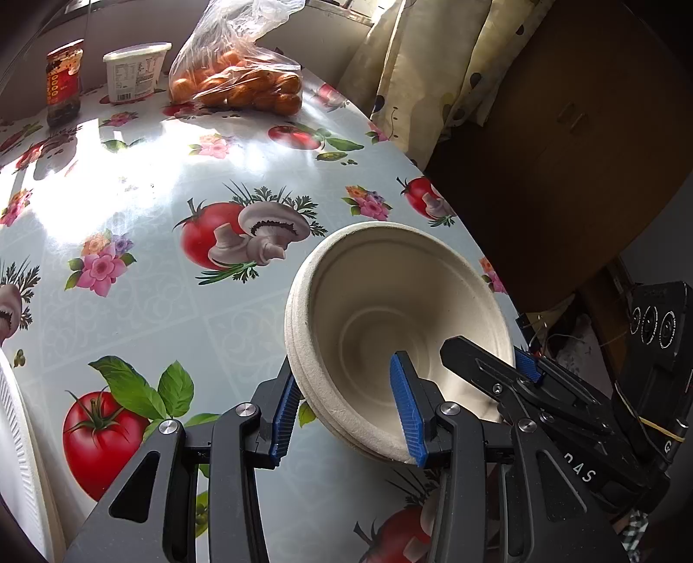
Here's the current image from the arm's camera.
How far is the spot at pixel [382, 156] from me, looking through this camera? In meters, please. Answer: 0.330 m.
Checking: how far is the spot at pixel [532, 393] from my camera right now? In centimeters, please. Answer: 9.1 cm.
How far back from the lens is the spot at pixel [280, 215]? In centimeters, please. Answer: 20.9 cm.
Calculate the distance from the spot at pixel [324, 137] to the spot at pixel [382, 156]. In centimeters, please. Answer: 8.4 cm.
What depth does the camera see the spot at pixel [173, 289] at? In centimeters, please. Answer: 14.1 cm.
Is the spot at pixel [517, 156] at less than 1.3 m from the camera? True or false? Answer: True.
